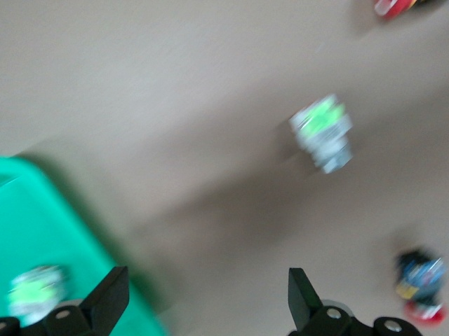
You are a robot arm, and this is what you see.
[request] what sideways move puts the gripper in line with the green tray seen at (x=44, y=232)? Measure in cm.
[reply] left 17.4 cm
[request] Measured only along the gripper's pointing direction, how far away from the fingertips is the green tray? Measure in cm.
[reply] 10.7 cm
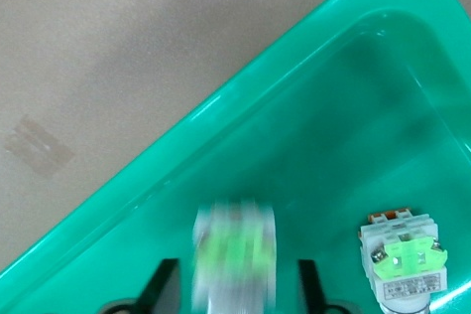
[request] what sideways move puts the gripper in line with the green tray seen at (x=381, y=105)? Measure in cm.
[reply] right 6.8 cm
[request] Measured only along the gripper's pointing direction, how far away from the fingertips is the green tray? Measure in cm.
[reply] 2.7 cm
